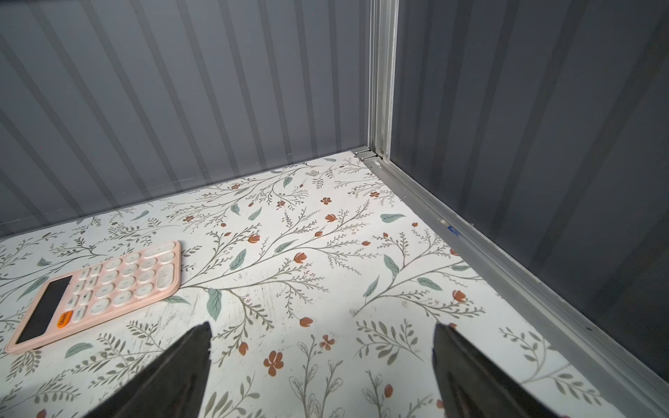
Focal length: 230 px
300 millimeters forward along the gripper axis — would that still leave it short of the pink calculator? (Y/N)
N
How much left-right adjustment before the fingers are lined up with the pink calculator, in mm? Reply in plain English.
248 millimeters to the left, roughly.
